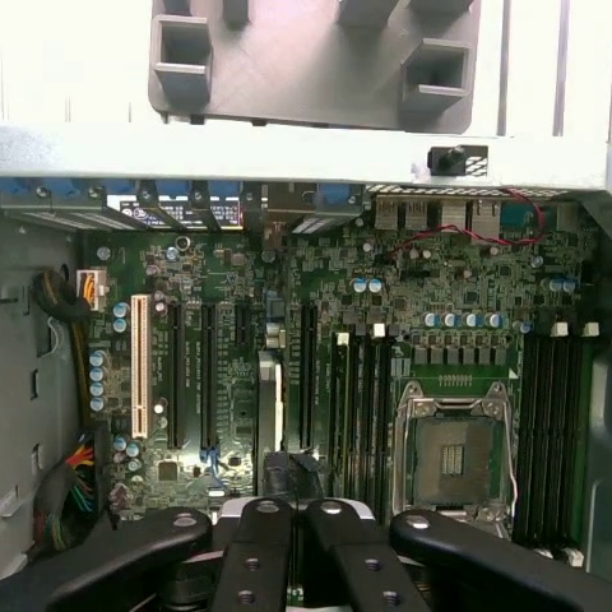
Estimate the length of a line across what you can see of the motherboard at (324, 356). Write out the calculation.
Actual span ≈ 30.9 cm
Edges: (89, 355), (581, 359)
Span in the image = sqrt((581 - 89)^2 + (359 - 355)^2) = 492 px
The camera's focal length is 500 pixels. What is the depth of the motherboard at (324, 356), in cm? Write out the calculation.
Distance from the camera = focal length * actual span / span in the image = 500 * 30.9 / 492 = 31.4 cm
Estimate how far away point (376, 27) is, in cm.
31.9
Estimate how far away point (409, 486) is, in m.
0.322
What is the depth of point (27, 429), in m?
0.243
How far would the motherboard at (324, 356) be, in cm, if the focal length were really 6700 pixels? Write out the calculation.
Distance from the camera = focal length * actual span / span in the image = 6700 * 30.9 / 492 = 420.8 cm
